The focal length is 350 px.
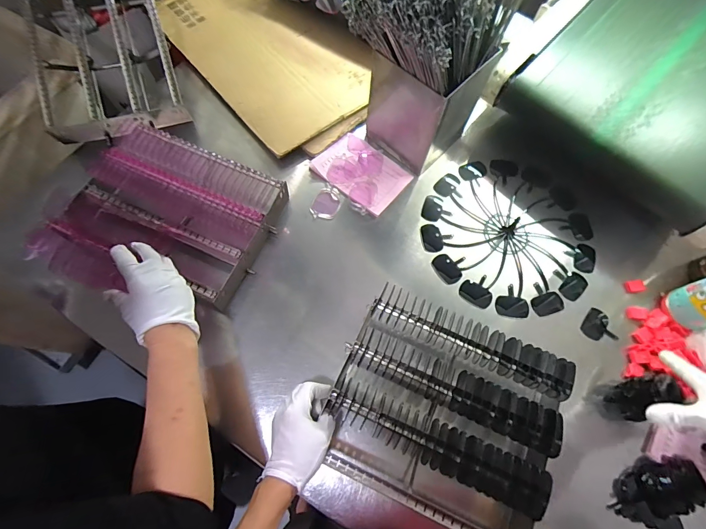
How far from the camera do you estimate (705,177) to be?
598 millimetres

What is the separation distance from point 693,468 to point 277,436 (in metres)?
0.605

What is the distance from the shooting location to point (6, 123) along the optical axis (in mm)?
676

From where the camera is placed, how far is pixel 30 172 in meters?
0.714

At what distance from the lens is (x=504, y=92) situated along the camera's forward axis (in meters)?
0.681

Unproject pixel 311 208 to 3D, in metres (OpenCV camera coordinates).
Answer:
(-0.080, -0.109, 0.681)

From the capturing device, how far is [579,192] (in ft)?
2.321

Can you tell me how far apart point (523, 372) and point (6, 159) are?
3.270 ft

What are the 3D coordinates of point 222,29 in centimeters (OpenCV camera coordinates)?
(-30.7, -55.3, 83.1)

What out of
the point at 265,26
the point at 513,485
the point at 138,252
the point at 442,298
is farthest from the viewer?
the point at 265,26

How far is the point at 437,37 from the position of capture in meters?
0.438

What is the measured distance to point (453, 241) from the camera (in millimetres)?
676

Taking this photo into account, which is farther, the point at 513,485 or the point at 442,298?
the point at 442,298

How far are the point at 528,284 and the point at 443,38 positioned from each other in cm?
43.4

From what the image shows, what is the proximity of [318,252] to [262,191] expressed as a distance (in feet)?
3.424

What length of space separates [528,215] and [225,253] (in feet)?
1.888

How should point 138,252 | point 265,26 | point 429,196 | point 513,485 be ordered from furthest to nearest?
1. point 265,26
2. point 429,196
3. point 138,252
4. point 513,485

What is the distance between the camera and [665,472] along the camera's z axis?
1.717ft

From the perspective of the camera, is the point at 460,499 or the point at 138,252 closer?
the point at 138,252

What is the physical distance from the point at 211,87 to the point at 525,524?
96.5 cm

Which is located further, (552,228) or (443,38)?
(552,228)

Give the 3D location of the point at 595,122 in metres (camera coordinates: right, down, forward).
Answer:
(0.431, -0.253, 0.628)

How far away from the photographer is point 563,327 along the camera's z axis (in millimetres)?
622
